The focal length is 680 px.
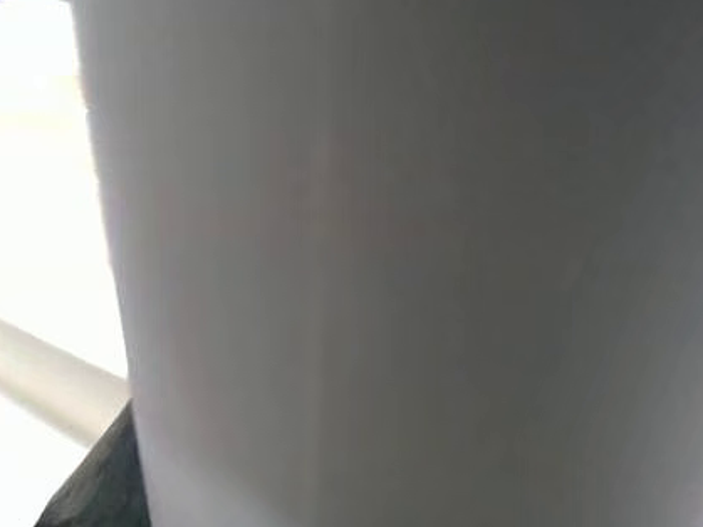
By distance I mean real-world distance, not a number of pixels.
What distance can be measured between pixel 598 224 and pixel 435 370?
1.5 centimetres

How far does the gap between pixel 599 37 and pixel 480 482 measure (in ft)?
0.109

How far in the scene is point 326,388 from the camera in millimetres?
53

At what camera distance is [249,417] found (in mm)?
56

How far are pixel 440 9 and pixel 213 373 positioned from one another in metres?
0.033

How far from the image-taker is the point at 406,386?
5.1 cm

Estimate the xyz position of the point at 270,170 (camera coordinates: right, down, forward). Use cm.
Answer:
(-0.6, -0.7, 4.7)

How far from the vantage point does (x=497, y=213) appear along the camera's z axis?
46 mm

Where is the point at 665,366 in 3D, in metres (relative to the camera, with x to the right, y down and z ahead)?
(0.023, 0.008, 0.051)

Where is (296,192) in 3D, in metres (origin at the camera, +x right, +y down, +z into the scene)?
(-0.004, -0.005, 0.047)

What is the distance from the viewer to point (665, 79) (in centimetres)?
4.5

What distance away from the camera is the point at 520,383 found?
5.0 centimetres

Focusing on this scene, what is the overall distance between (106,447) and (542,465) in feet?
0.140

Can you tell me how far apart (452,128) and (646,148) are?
0.49 inches

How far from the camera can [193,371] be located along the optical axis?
0.057 meters

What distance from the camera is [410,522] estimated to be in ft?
0.184

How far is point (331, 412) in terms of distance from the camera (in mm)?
53
